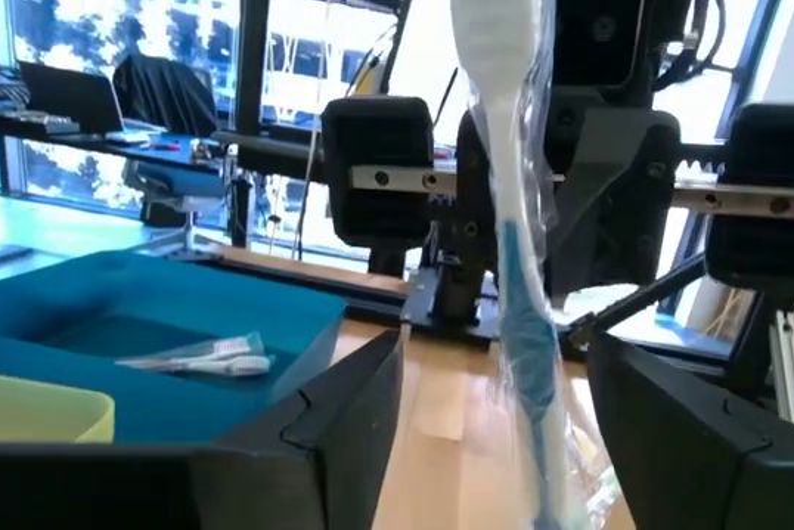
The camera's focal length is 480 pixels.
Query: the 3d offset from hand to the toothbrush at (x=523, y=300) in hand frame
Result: 5 mm to the right, 16 mm up, 8 mm back
